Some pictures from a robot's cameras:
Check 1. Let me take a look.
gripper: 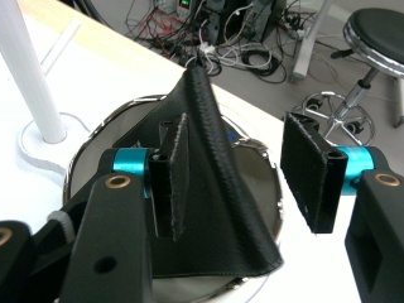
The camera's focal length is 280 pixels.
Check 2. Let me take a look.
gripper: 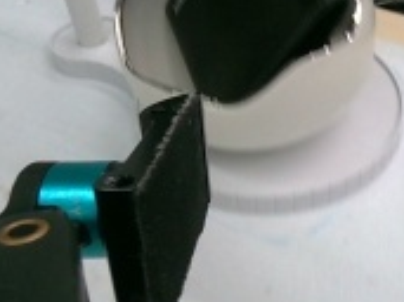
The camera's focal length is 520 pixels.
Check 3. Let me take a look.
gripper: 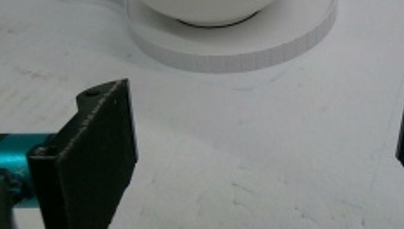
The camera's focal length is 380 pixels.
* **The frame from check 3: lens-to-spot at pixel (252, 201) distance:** 18.3 centimetres
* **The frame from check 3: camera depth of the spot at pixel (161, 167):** 20.7 centimetres
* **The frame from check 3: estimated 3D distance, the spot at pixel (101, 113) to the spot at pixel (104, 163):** 1.2 centimetres
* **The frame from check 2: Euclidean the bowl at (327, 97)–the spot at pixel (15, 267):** 19.4 centimetres
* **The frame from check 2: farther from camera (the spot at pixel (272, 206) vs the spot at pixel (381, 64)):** the spot at pixel (381, 64)
